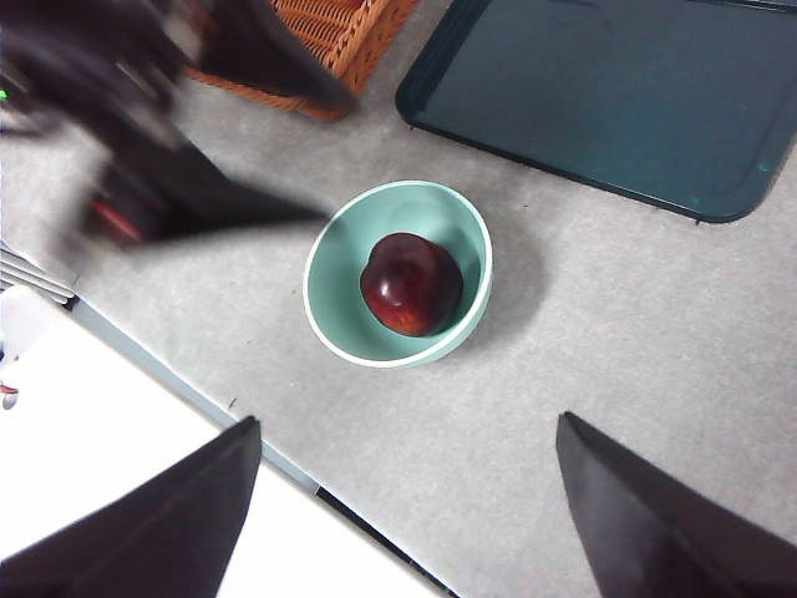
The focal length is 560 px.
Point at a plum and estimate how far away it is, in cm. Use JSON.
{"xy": [412, 283], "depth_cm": 31.9}
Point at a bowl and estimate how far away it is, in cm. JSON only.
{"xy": [335, 268], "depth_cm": 37.9}
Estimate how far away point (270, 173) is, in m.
0.475
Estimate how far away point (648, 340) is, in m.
0.321
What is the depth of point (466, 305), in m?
0.361
